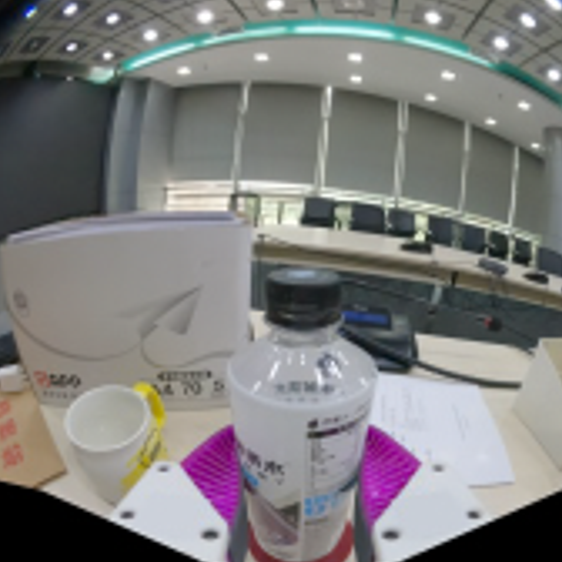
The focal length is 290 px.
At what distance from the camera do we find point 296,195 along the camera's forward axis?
15.825 ft

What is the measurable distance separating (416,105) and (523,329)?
15.042ft

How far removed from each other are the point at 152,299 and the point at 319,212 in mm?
4450

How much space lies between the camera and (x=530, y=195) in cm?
439.7

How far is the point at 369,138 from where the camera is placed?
4.492 m

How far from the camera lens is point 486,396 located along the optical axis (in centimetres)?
35.0

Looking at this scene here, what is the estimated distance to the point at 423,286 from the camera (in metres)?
1.748

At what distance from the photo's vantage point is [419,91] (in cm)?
351.6

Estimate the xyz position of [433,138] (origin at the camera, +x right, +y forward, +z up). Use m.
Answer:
(2.704, 4.368, 2.704)

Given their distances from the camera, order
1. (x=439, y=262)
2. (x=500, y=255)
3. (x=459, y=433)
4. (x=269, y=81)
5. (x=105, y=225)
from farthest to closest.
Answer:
(x=500, y=255) → (x=269, y=81) → (x=439, y=262) → (x=459, y=433) → (x=105, y=225)

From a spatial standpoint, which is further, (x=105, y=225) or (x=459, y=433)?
(x=459, y=433)

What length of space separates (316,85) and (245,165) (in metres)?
1.911

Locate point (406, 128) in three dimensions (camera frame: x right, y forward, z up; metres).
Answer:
(2.161, 4.369, 2.799)

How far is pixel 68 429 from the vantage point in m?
0.160

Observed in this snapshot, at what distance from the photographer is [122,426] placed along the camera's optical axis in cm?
21.9

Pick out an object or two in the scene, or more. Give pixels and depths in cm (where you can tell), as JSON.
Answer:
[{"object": "small white cup", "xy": [108, 439], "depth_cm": 20.7}, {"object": "table", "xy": [496, 403], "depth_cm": 32.9}, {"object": "large white box", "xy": [128, 299], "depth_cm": 25.8}, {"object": "water bottle", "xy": [302, 423]}]

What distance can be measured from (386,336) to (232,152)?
16.053ft
